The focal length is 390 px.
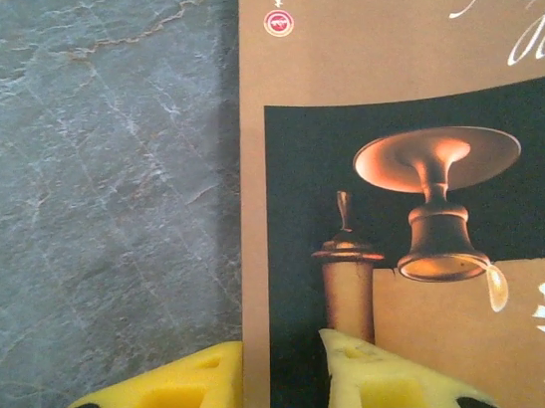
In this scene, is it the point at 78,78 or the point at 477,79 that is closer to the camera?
the point at 78,78

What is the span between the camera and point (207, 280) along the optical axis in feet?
0.35

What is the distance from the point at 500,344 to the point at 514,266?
0.02 m

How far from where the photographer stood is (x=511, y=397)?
0.353 ft

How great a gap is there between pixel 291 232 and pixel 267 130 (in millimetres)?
30

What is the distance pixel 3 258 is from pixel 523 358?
141 millimetres

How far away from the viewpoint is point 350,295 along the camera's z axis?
0.358ft

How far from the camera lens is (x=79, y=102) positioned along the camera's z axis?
10.4cm

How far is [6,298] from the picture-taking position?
92 mm

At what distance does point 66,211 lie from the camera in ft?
0.32

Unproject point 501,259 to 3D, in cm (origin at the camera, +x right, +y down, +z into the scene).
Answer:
(6.9, 1.7, 11.6)

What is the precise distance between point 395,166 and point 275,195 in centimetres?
3.9

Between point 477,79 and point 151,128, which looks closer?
point 151,128

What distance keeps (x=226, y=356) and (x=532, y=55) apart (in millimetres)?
141

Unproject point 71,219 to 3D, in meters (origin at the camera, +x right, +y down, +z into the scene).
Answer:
(-0.050, 0.004, 0.099)

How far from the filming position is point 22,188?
0.10 meters

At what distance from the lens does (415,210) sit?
11.6 centimetres

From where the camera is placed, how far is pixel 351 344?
8.3 centimetres

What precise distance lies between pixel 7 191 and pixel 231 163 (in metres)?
0.06

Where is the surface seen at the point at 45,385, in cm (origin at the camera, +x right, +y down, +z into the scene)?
(-5.3, 4.2, 9.1)

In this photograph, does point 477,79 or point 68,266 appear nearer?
point 68,266
